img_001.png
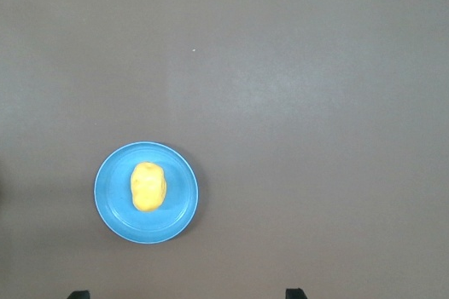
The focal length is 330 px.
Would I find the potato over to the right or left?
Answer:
left
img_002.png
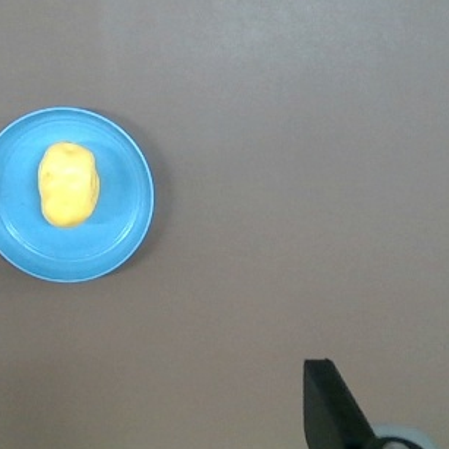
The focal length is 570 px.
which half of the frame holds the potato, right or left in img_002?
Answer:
left
